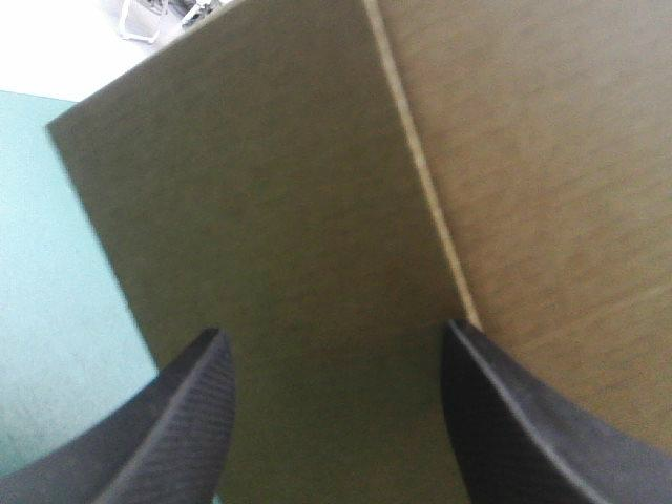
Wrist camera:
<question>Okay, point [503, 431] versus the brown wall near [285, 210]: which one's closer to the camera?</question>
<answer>point [503, 431]</answer>
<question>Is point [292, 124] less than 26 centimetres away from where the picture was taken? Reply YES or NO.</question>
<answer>YES</answer>
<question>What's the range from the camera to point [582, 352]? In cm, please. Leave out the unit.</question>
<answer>12</answer>
